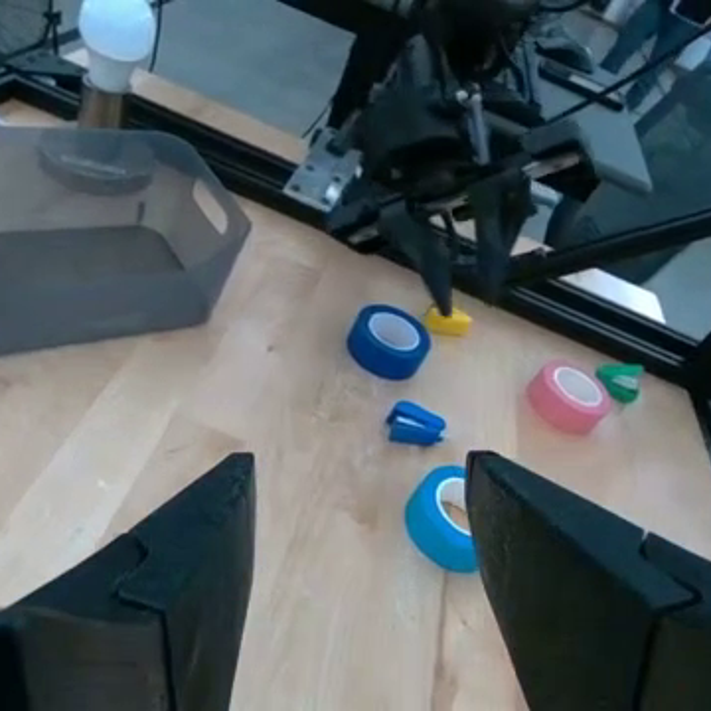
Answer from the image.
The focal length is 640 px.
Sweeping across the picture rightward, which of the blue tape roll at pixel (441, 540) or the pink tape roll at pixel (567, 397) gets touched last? the pink tape roll
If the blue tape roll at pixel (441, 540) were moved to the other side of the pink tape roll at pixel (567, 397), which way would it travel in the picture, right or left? right
